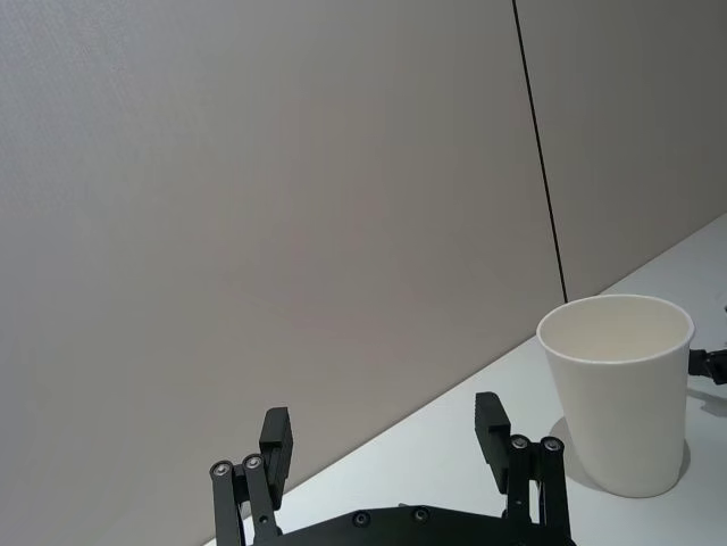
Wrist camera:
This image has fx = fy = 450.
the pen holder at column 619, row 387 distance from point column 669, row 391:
3.2 cm
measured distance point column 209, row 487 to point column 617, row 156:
55.0 cm
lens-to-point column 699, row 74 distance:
58.2 cm
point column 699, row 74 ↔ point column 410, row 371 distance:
55.2 cm
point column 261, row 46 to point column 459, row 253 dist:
24.9 cm
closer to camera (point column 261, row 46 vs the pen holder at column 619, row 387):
The pen holder at column 619, row 387
